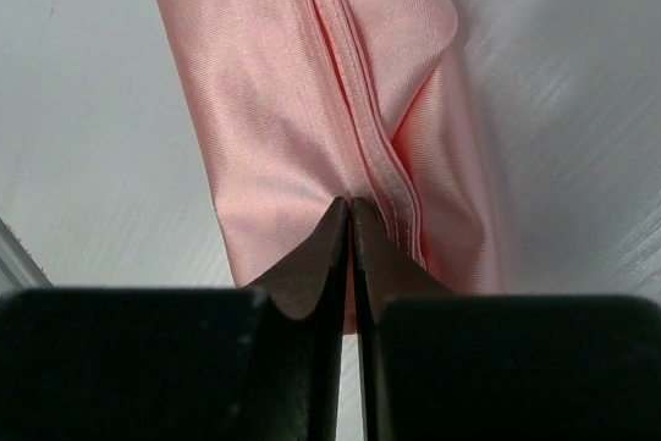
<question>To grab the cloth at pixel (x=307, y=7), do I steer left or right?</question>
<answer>left</answer>
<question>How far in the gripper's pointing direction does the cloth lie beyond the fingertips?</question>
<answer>about 0.035 meters</answer>
